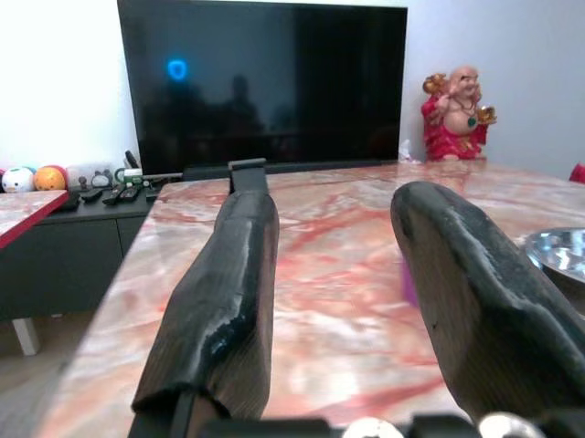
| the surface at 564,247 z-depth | 0.36 m |
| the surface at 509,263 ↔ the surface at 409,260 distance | 0.03 m |
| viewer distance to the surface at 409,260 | 0.10 m |
